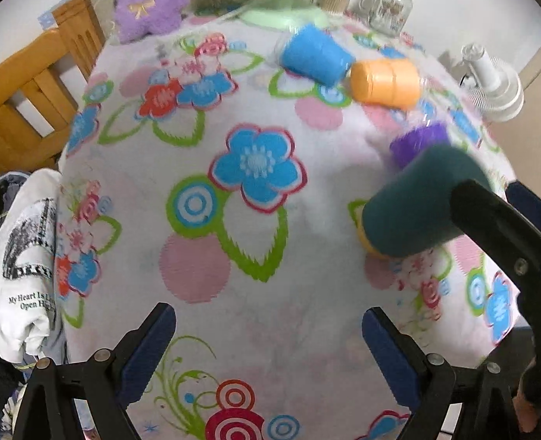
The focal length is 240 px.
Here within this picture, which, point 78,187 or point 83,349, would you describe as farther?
point 78,187

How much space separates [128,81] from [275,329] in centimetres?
35.1

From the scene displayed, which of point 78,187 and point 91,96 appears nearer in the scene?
point 78,187

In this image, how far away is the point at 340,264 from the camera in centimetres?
18.9

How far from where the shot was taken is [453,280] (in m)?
0.193

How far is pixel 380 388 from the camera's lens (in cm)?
15.4

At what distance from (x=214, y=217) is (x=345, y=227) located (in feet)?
0.366

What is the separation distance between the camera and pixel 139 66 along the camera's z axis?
0.261 meters

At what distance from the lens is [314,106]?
0.807 feet

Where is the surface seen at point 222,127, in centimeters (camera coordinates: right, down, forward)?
(-4.8, -9.4, 22.6)

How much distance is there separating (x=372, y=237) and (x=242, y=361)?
0.460ft

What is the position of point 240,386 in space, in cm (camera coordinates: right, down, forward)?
(-2.2, 12.6, 15.0)

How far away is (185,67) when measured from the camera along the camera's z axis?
260 millimetres

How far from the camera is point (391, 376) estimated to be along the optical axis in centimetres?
7.1

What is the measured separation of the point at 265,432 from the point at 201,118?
299 mm

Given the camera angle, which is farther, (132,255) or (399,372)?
(132,255)

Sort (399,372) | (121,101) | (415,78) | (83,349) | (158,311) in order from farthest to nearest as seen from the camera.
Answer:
1. (121,101)
2. (415,78)
3. (83,349)
4. (158,311)
5. (399,372)

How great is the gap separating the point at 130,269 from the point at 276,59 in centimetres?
30.8

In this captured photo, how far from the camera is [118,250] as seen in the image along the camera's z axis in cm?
17.6

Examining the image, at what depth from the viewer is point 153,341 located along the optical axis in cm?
8.1

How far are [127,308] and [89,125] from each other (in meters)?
0.232

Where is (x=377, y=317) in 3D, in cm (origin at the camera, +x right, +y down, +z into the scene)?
(5.0, 4.4, 9.6)

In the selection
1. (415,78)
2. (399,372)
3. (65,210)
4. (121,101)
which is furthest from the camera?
(121,101)
